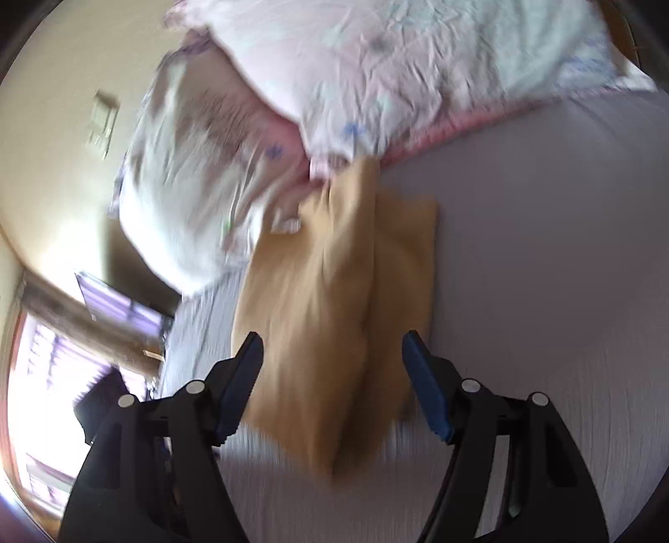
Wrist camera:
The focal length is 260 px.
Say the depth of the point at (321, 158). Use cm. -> 29.2 centimetres
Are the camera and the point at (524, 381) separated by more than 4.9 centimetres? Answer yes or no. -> Yes
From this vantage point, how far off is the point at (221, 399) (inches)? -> 2.8 inches
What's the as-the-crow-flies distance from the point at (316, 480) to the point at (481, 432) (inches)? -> 6.5 inches
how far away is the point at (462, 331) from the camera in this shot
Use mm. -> 147 millimetres
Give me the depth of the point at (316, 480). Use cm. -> 15.5 centimetres
